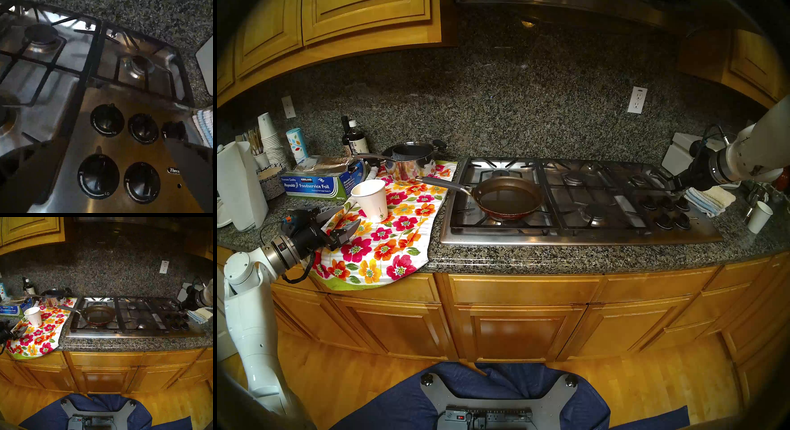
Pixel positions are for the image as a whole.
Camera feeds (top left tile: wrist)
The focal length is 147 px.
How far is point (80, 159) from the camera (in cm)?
23.3
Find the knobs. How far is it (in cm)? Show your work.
Location: (98, 178)
Edge pixels: (83, 160), (113, 192)
Size in pixels = √((113 - 83)² + (192 - 160)²) = 44 px
Physical size ≈ 6.9 cm
Distance = focal length · physical size / size in pixels = 147 · 6.9 / 44 = 23.1 cm
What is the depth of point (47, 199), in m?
0.19
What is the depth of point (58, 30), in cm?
37.5
